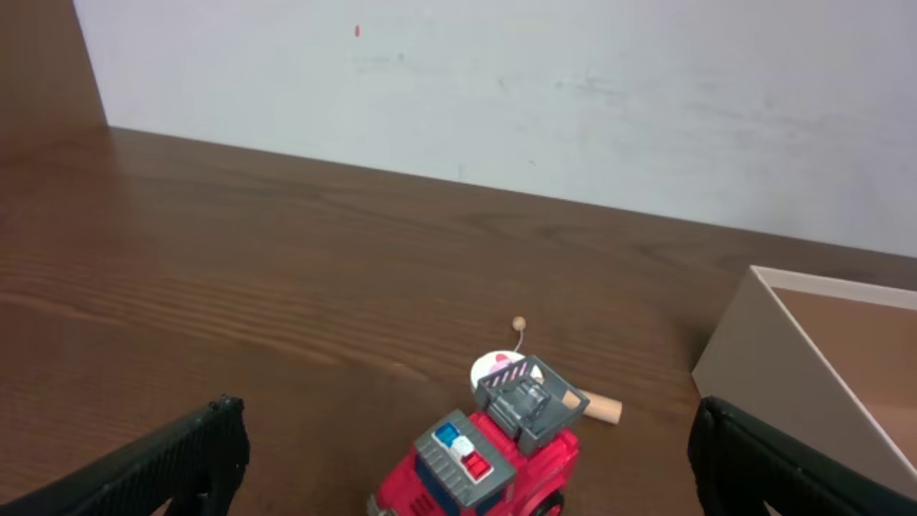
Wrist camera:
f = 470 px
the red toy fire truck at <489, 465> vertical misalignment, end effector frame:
9.2cm down
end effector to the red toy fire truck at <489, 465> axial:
6.7cm
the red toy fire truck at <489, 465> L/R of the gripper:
right
